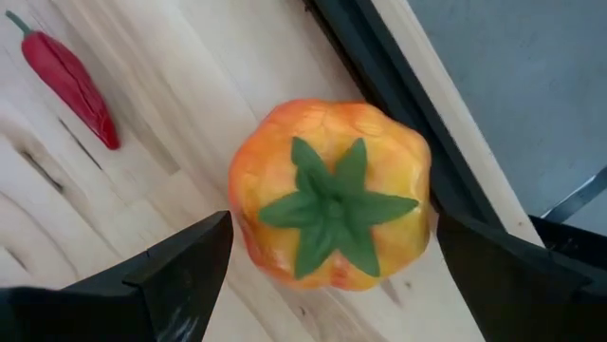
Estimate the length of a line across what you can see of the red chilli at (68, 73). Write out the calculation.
Actual span ≈ 1.7 cm
Endpoints: (52, 89), (81, 61)
Span in pixels = √((81 − 52)² + (89 − 61)²) = 40 px
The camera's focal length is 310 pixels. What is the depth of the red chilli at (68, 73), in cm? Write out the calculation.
Distance = focal length × actual span / span in pixels = 310 × 1.7 / 40 = 13.2 cm
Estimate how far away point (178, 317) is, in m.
0.071
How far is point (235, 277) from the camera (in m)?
0.159
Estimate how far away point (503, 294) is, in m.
0.076
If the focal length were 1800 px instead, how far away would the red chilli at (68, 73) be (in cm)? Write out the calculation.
Distance = focal length × actual span / span in pixels = 1800 × 1.7 / 40 = 76.5 cm
